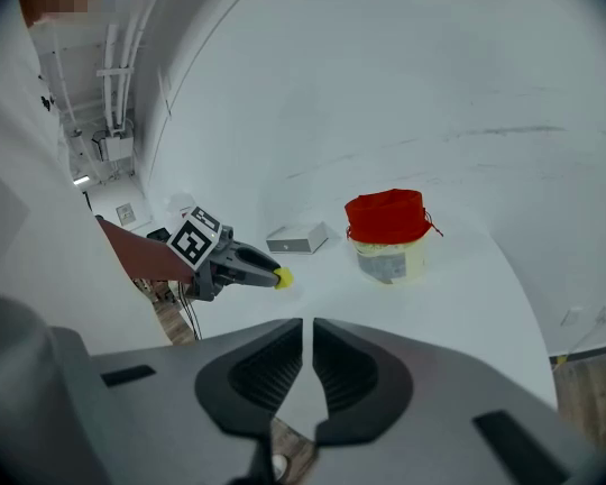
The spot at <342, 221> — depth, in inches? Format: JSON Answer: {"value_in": 26.1}
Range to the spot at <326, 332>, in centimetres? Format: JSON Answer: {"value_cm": 9.1}
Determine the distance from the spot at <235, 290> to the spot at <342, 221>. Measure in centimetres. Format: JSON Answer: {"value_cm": 47.9}
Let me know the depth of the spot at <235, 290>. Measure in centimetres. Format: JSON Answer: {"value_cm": 55.9}
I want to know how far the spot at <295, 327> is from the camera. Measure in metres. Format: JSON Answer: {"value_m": 0.095}
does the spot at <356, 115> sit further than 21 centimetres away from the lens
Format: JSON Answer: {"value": true}
